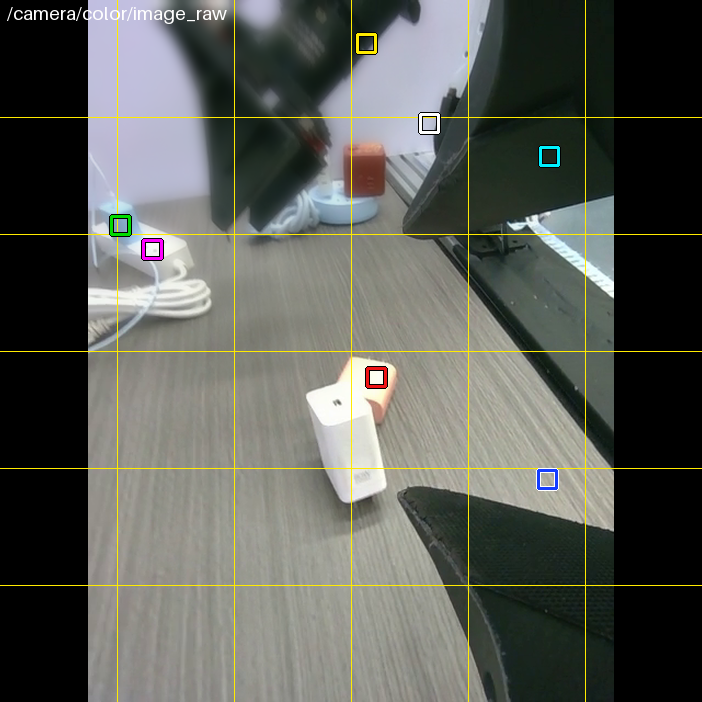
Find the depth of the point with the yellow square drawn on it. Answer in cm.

29.3

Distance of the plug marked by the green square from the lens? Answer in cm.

51.1

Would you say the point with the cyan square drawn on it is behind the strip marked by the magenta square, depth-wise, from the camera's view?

No

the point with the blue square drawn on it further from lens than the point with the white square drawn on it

No

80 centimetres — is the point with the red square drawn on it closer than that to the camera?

Yes

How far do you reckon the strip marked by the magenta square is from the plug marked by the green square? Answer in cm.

4.7

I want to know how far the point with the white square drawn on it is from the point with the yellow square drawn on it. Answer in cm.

57.1

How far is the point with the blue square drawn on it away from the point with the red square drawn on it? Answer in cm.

13.8

